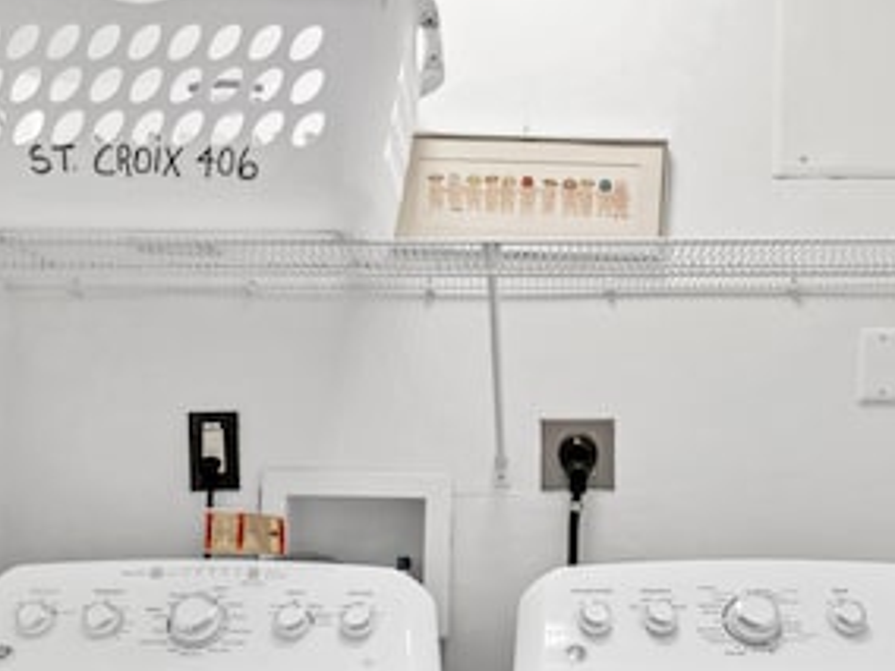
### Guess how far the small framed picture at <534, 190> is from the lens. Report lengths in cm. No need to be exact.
Its depth is about 226 cm.

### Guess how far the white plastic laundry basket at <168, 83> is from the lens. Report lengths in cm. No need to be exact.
Its depth is about 185 cm.

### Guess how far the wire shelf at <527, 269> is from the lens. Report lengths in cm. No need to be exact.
Its depth is about 214 cm.

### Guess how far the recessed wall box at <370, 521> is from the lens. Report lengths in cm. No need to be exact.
Its depth is about 230 cm.

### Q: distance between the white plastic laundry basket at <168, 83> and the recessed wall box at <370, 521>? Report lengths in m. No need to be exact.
About 0.69 m.

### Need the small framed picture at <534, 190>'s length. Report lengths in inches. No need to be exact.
I'd say 14 in.

